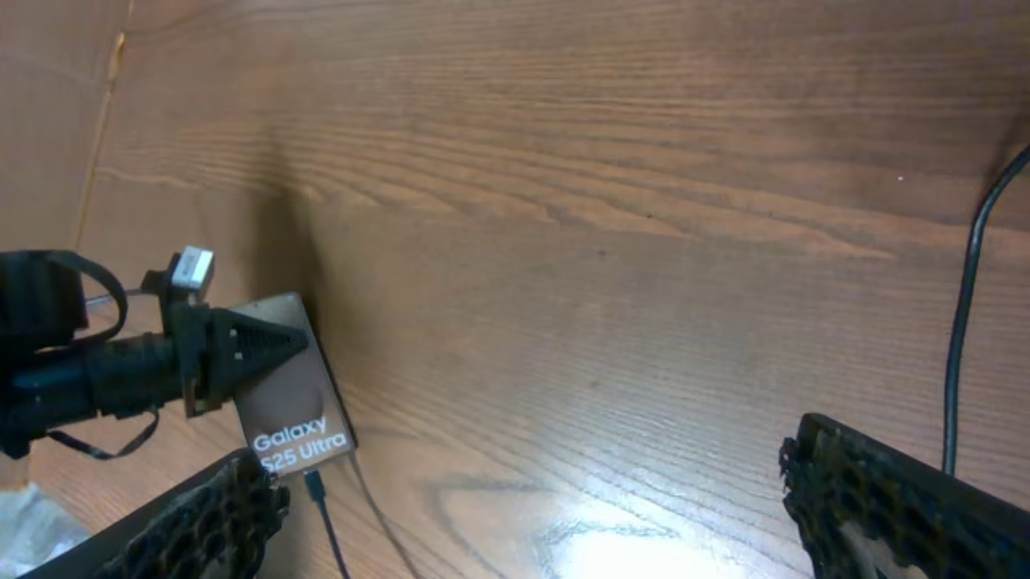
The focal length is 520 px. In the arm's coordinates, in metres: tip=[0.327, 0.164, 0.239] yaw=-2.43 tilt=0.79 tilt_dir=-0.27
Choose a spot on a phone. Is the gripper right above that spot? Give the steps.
Phone: pixel (290, 401)
Spot straight below the gripper: (714, 421)
Offset right in the image ≈ -0.326 m
Offset up in the image ≈ 0.006 m
Image right, in the arm's axes = (cos(yaw), sin(yaw)) = (cos(-2.43), sin(-2.43)) = (-0.757, -0.653)
Image up, in the arm's axes = (-sin(yaw), cos(yaw)) = (0.653, -0.757)
Move = offset right * image right + offset up * image up = -0.326 * (-0.757, -0.653) + 0.006 * (0.653, -0.757) = (0.251, 0.208) m
Target = tip + move = (0.327, 0.164) + (0.251, 0.208) = (0.578, 0.372) m
Length of the move = sqrt(0.251^2 + 0.208^2) = 0.326 m
Lined up (within 0.02 m)? 0.326 >= 0.02, so no
